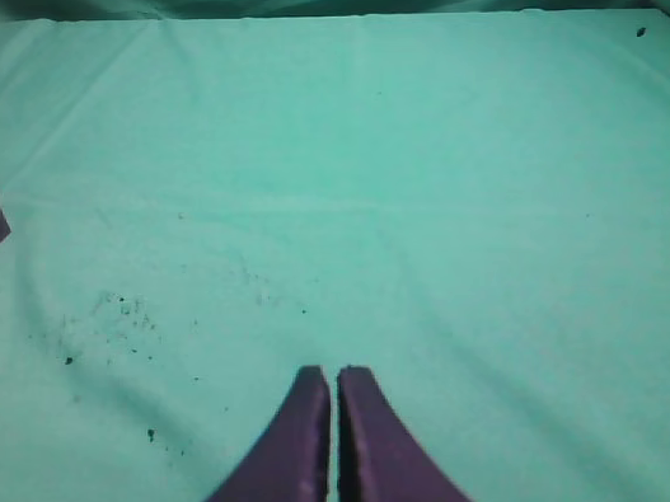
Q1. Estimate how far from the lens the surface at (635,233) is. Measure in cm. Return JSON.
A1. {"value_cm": 35.6}

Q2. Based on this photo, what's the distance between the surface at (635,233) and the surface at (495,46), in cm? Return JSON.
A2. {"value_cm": 28.1}

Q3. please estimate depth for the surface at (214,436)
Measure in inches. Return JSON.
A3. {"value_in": 10.6}

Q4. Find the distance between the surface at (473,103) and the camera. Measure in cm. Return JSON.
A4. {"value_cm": 49.1}

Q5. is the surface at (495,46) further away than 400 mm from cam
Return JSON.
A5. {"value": true}

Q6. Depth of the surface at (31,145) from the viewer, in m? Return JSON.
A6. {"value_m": 0.486}

